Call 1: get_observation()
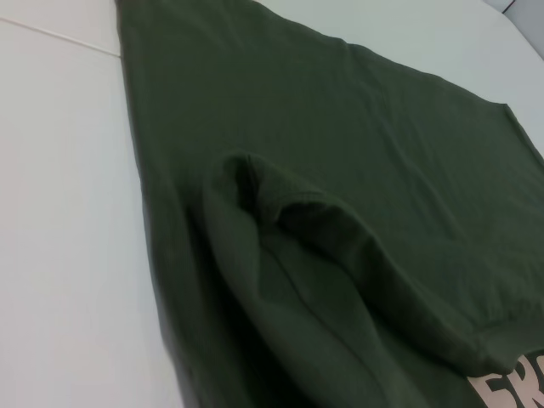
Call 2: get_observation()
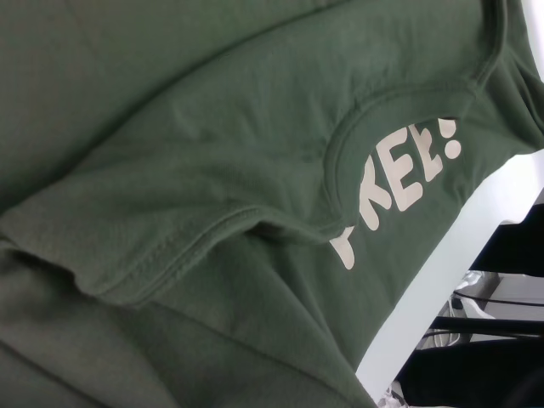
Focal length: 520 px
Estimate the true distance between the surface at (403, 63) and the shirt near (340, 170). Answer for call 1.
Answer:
Approx. 10.9 in.
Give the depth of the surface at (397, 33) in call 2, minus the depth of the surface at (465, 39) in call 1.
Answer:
-17.5 in.
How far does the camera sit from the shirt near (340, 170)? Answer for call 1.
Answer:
Approx. 14.5 in.
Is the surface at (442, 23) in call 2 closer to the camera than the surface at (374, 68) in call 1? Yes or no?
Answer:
Yes.
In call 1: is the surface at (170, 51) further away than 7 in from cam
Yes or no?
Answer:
Yes.
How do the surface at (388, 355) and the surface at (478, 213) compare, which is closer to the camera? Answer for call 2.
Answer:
The surface at (388, 355).
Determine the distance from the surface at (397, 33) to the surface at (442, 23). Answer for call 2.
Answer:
Approx. 2.7 in.
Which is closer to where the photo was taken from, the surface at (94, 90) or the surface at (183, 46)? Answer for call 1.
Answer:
The surface at (94, 90).
